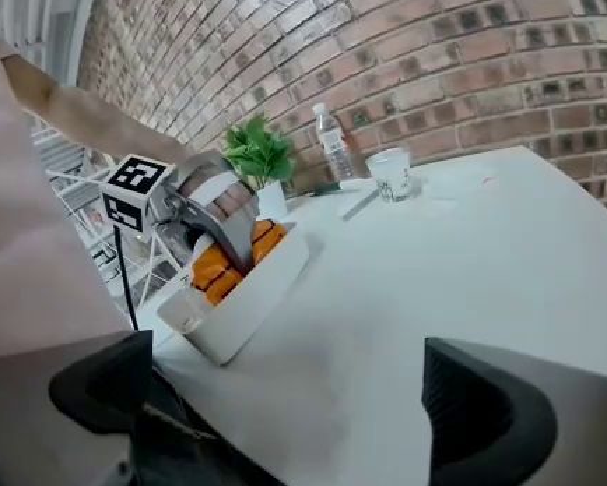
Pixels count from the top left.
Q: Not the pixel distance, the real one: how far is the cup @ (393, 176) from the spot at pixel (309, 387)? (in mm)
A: about 292 mm
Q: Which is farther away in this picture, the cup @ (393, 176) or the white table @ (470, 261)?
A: the cup
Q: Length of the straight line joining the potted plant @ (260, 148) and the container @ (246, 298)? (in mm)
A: about 357 mm
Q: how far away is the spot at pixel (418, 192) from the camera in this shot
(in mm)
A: about 319 mm
